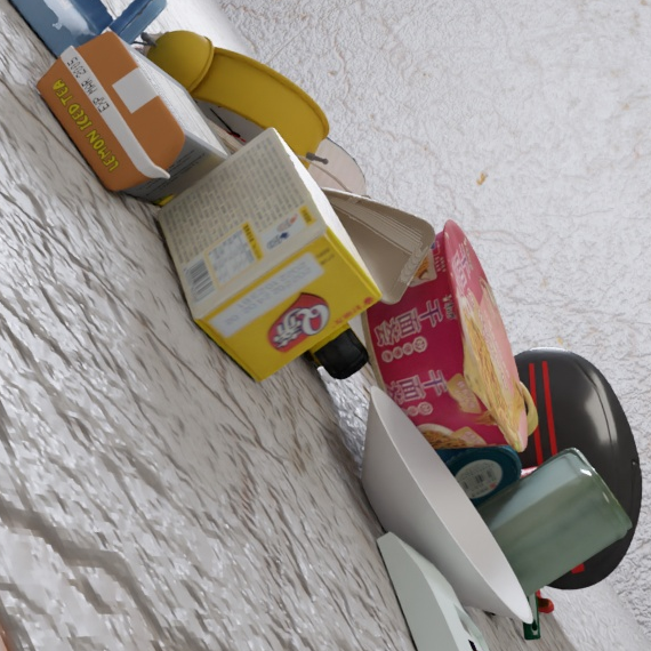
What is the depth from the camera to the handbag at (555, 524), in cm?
78.6
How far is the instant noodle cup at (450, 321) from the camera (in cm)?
77.7
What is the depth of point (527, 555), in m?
0.86
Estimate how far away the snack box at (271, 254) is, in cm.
56.3
